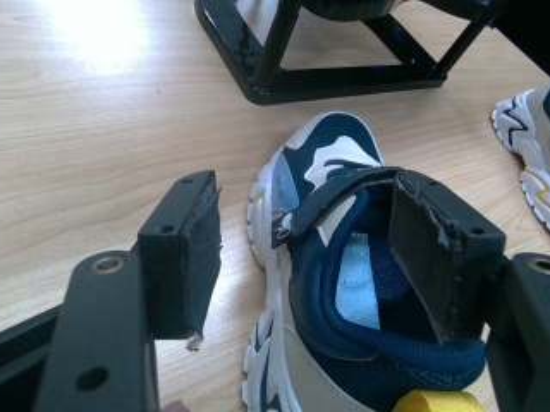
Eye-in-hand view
the spot at (55, 361) distance to camera: 5 cm
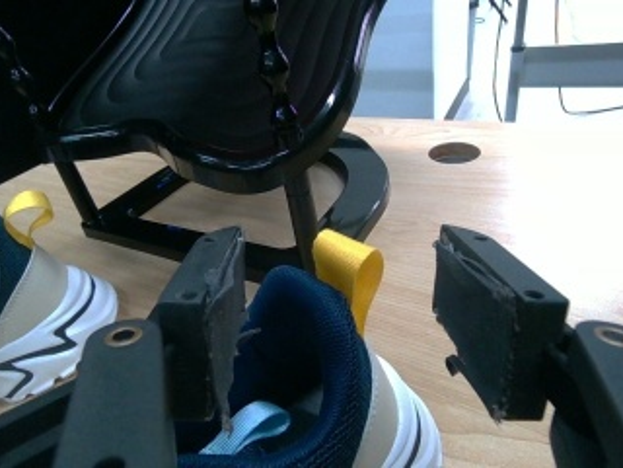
the spot at (224, 63) distance to camera: 31 cm
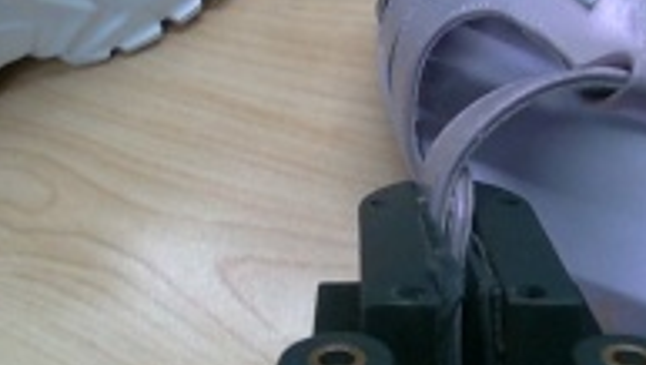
the spot at (145, 31) distance to camera: 22 cm
